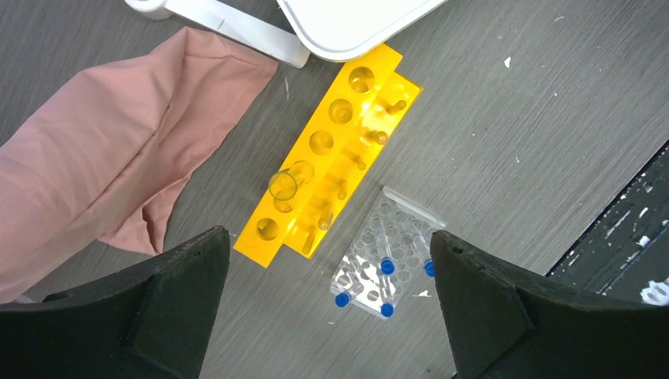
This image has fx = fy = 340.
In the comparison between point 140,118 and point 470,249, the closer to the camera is point 470,249.
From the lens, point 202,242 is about 12 centimeters away.
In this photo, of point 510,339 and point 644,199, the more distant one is point 644,199.
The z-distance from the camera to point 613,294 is 40 centimeters.
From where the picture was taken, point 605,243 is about 39 centimeters away.
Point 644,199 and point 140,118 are 51 centimeters apart.
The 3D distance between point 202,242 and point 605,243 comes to 45 centimeters.
